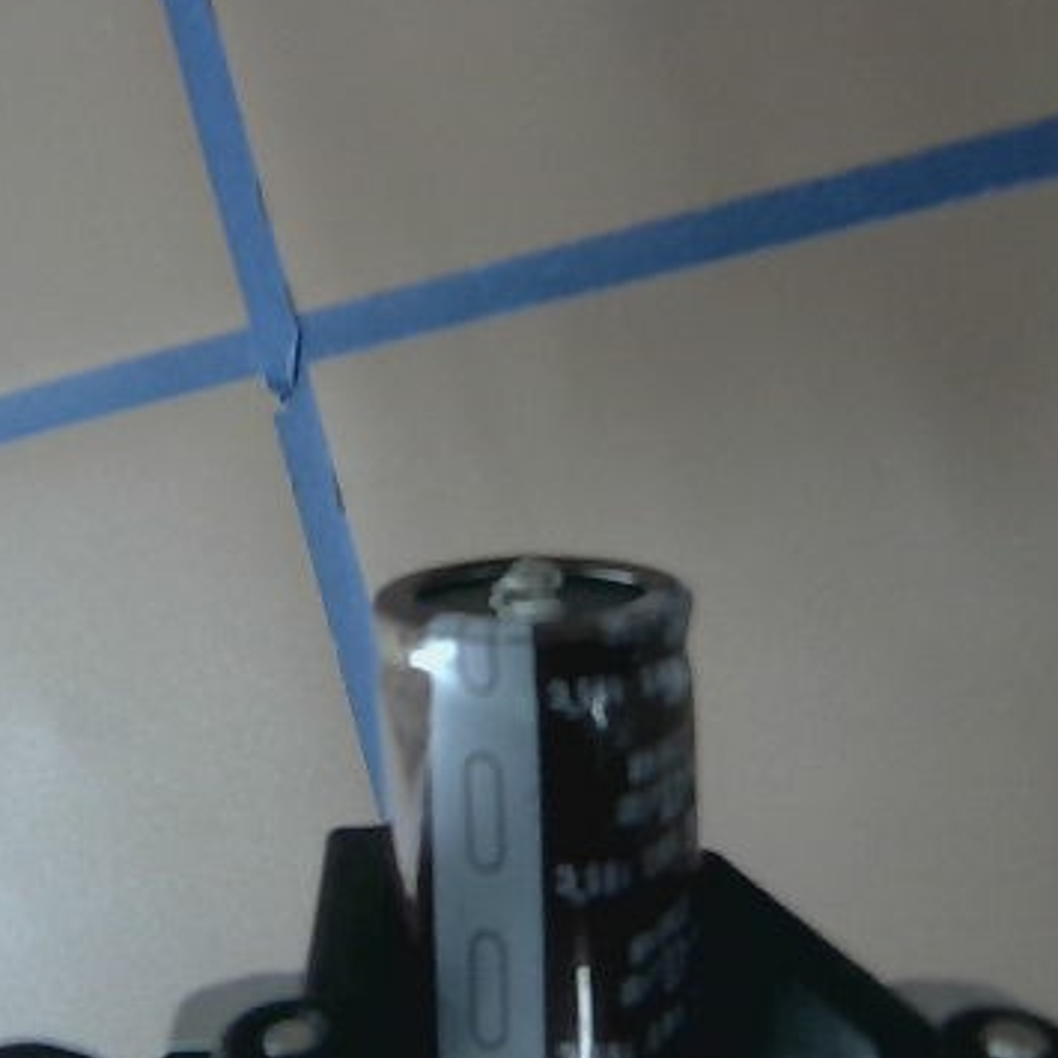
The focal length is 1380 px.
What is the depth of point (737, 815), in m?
0.262
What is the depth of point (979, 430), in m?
0.237
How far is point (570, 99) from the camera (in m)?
0.250
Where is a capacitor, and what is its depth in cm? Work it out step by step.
Pixel: (531, 672)
Endpoints: (398, 846), (696, 837)
Apparent span = sqrt((696 - 398)**2 + (846 - 837)**2) = 298 px
Physical span ~ 2.7 cm
Distance = focal length * physical span / apparent span = 1380 * 2.7 / 298 = 12.5 cm
